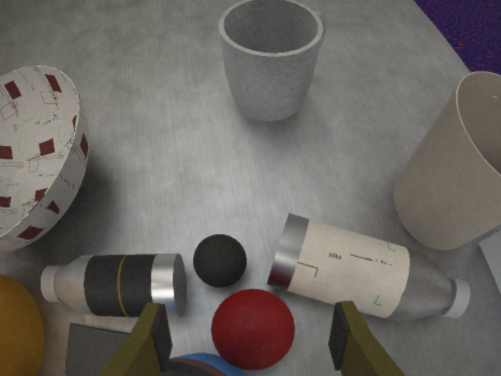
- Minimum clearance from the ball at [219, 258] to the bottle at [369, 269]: 18 mm
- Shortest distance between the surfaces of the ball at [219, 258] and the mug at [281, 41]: 121 mm
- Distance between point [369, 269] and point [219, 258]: 101 mm
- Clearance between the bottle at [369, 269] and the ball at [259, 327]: 5 mm
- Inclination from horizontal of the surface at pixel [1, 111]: 67 degrees
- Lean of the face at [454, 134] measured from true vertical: 0 degrees
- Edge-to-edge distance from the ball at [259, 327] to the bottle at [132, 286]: 24 mm
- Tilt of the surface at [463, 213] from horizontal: 89 degrees
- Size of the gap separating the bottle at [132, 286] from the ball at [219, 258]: 9 mm
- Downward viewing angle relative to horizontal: 64 degrees
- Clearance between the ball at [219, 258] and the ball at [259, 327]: 9 mm
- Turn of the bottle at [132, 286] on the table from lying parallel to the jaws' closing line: 3 degrees
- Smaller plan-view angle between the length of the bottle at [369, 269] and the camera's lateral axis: 18 degrees
